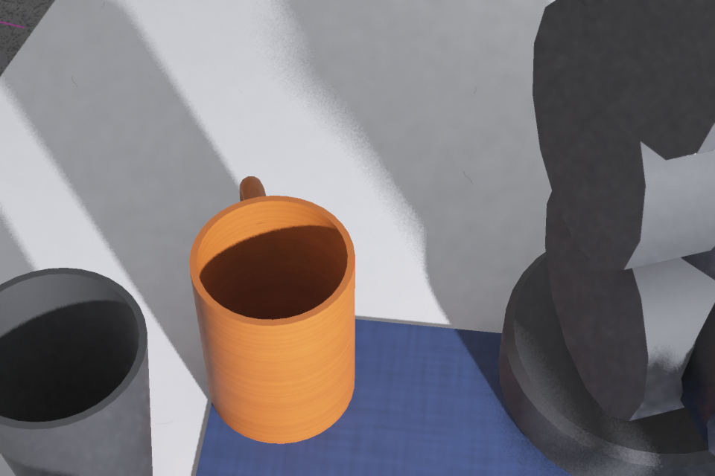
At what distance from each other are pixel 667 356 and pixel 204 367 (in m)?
0.23

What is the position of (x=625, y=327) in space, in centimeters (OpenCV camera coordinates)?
(9.7, 3.2, 46.4)

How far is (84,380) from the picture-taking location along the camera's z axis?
538mm

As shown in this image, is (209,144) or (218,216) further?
(209,144)

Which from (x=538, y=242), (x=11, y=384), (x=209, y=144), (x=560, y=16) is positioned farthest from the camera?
(x=209, y=144)

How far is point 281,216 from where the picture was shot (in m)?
0.54

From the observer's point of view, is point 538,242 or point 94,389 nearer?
point 94,389

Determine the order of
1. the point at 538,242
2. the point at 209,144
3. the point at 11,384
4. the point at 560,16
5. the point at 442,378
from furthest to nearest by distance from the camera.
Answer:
the point at 209,144
the point at 538,242
the point at 442,378
the point at 11,384
the point at 560,16

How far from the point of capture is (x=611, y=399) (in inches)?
19.43

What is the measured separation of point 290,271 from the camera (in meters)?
0.57

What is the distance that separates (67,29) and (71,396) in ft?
0.90

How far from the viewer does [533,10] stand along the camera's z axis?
74.9 cm

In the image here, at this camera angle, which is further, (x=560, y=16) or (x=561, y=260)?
(x=561, y=260)

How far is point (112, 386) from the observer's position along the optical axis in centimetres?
53.7

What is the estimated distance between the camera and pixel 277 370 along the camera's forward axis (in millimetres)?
519

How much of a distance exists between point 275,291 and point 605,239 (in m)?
0.19

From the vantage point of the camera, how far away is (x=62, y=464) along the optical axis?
0.47 metres

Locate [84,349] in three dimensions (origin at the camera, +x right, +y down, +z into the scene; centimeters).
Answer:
(-11.1, 4.5, 52.4)

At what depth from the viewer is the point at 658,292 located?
444mm

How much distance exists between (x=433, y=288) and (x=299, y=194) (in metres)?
0.09

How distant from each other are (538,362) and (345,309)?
9.3 cm

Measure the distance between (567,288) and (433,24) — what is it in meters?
0.27

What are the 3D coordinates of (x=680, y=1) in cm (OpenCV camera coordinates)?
(8.8, -6.5, 35.0)
